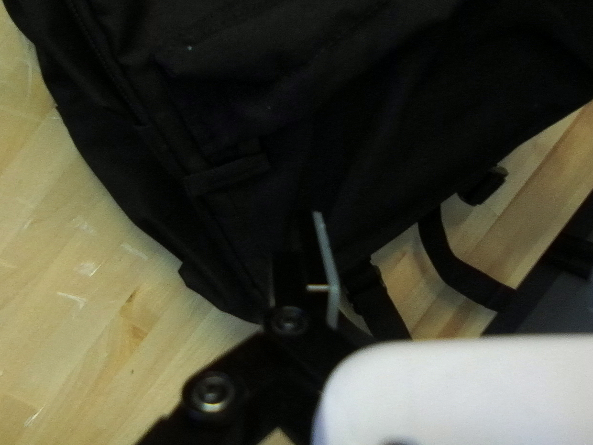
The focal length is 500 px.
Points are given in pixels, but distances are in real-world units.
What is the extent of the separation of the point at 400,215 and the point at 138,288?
18.2 cm

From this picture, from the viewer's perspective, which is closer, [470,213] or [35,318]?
[35,318]

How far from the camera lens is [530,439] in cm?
7.1

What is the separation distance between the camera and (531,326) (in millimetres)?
626

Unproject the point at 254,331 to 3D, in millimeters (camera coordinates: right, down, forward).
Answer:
(-33, 84, 386)

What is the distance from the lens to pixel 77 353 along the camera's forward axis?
335 mm

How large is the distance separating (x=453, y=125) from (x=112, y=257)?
0.229m

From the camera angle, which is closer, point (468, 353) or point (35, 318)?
point (468, 353)

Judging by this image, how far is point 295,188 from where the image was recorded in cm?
27.9

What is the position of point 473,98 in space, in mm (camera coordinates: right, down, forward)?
(98, -69, 290)

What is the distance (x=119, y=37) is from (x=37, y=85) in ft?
0.249

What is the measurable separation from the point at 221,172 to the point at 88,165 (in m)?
0.089

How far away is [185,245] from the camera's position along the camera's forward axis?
30.3 centimetres

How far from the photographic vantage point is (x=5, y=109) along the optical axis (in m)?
0.281

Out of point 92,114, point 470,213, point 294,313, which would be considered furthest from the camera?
point 470,213

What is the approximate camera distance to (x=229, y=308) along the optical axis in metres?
0.329

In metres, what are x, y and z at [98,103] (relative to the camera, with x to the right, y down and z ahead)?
(-0.109, -0.065, 0.268)

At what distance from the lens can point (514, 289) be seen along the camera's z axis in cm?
44.5

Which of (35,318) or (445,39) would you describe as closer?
(445,39)

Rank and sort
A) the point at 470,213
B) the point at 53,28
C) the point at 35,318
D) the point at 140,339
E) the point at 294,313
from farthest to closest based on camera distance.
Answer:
the point at 470,213, the point at 140,339, the point at 35,318, the point at 53,28, the point at 294,313

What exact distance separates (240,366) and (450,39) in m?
0.225

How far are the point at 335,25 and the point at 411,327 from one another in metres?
0.298

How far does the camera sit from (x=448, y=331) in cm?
46.9
